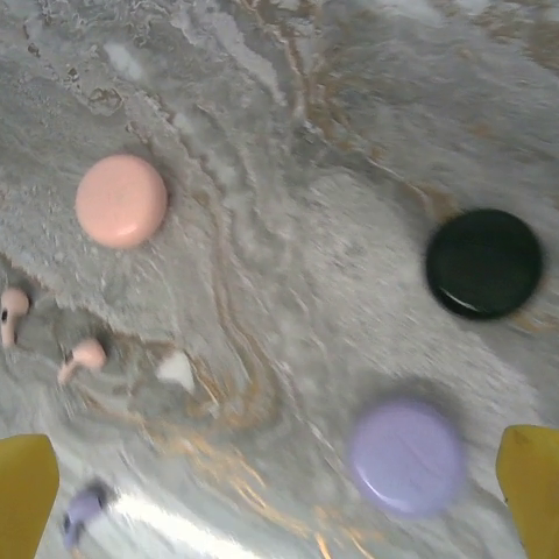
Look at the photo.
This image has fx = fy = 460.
If a hook dragged the lilac bud horizontally until it lined up with the picture's centre, would it move right or left?
Answer: Right.
If the next step is grabbing the lilac bud, which way, right or left in the camera image, should the gripper head?
Answer: Left.
If the camera were level and pointing due north, would the round lilac disc case at x=405, y=455 be toward the east or west?
Answer: East.
